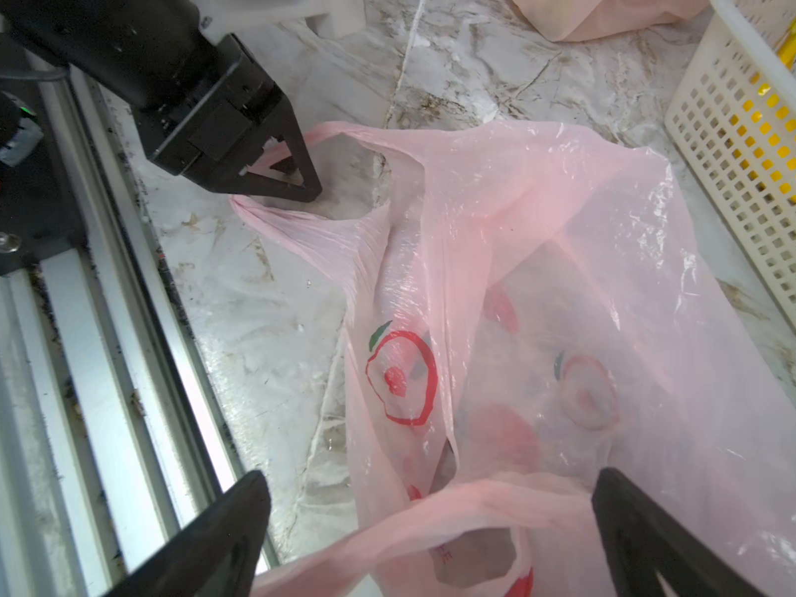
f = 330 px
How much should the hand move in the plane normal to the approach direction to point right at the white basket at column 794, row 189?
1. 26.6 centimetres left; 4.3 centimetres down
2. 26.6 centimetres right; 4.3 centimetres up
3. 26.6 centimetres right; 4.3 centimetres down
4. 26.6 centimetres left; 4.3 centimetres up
2
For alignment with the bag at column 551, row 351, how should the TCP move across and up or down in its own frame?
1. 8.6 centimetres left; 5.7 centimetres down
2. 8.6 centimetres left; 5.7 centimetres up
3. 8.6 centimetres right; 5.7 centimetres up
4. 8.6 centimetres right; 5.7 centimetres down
4
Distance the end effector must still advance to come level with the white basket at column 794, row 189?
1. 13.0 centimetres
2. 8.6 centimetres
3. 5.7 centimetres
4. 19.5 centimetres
4
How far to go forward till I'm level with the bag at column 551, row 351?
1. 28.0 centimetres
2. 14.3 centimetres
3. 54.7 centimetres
2
